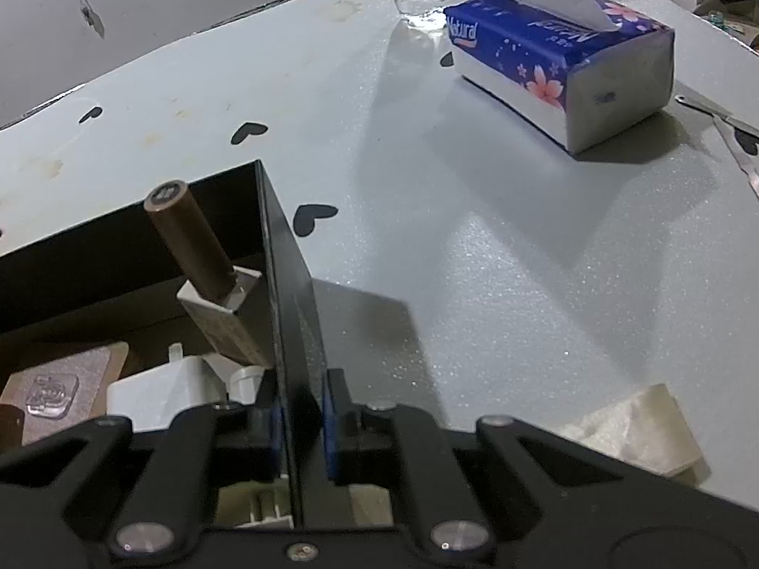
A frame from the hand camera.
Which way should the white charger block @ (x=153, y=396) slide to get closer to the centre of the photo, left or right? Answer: right
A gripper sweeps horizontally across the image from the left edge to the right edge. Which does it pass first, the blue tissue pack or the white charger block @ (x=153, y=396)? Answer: the white charger block
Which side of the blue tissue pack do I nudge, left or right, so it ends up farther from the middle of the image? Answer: left
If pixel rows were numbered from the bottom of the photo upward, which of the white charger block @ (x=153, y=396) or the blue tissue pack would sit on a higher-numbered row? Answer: the blue tissue pack
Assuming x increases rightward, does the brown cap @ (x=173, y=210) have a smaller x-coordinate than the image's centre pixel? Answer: yes
